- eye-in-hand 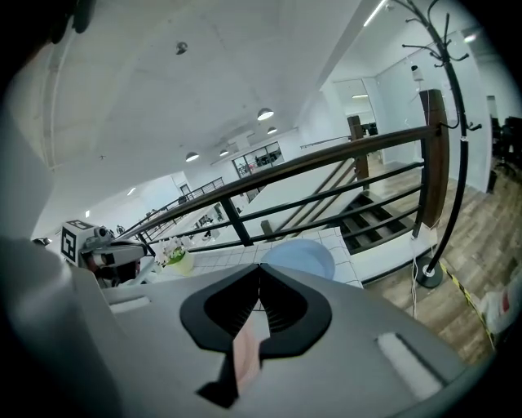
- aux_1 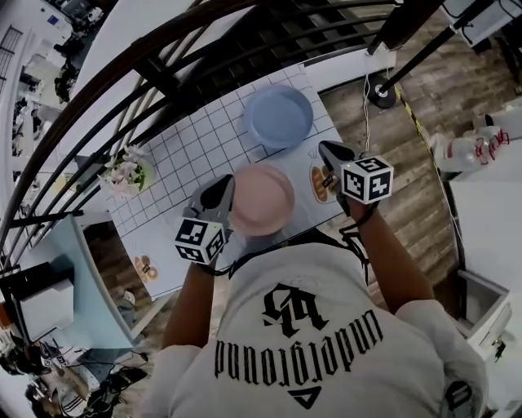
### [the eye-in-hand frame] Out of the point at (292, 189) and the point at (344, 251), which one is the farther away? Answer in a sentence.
As for the point at (292, 189) and the point at (344, 251), the farther away is the point at (292, 189).

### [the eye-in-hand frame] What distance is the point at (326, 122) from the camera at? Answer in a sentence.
The image puts the point at (326, 122) at a depth of 2.680 meters.

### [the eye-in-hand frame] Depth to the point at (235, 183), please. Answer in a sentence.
Along the camera's viewing axis, the point at (235, 183) is 0.663 meters out.

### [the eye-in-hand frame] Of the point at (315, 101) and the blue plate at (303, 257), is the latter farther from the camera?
Nope.

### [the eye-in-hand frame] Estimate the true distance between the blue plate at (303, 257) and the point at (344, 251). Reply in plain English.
Straight-line distance, the blue plate at (303, 257) to the point at (344, 251): 0.139 meters.

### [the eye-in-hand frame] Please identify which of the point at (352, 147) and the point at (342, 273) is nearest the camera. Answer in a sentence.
Of the point at (352, 147) and the point at (342, 273), the lower depth value goes to the point at (342, 273).

